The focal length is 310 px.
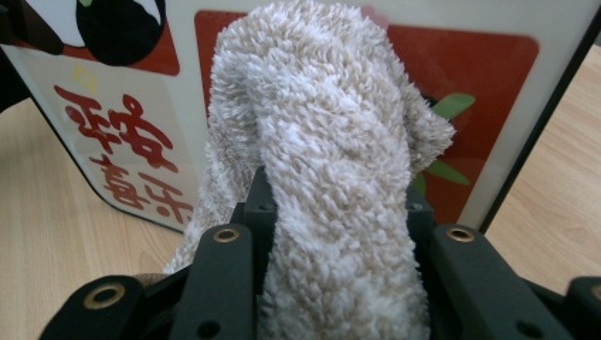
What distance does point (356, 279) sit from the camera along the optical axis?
0.216 feet

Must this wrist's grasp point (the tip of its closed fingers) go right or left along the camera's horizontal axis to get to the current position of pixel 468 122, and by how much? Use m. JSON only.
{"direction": "right", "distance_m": 0.047}

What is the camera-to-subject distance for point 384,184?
75 mm

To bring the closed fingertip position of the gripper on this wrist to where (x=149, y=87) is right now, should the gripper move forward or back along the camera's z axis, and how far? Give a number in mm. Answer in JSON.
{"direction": "forward", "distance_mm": 53}

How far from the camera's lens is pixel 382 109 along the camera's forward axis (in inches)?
3.18

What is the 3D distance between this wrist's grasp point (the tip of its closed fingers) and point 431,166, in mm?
52

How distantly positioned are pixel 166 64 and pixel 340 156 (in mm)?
116

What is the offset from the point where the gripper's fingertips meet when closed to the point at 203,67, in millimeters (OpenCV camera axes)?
(-53, -54, 30)

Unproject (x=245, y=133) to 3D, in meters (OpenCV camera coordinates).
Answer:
(-0.019, -0.013, 0.108)

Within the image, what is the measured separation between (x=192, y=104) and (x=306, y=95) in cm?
9.9

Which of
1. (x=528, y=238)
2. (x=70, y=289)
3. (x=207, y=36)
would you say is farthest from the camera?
(x=70, y=289)

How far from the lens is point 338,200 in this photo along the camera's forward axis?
0.234 feet

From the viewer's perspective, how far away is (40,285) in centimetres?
26.5

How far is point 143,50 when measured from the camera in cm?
15.1

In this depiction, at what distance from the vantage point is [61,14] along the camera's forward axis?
0.159 metres

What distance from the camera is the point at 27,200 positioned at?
1.051ft

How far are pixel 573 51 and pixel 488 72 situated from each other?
0.021 m

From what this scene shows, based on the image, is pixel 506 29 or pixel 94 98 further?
pixel 94 98

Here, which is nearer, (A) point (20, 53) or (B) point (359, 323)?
(B) point (359, 323)

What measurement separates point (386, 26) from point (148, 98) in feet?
0.458

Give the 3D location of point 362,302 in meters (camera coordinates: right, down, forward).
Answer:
(0.013, 0.028, 0.065)

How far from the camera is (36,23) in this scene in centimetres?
17.1

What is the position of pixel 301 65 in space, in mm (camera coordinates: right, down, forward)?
(0, -28, 84)

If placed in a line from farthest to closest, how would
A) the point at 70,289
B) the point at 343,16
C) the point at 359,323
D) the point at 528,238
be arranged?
the point at 70,289 > the point at 528,238 > the point at 343,16 > the point at 359,323

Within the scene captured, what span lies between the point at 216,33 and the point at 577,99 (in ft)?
1.053

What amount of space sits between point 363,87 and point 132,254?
264 millimetres
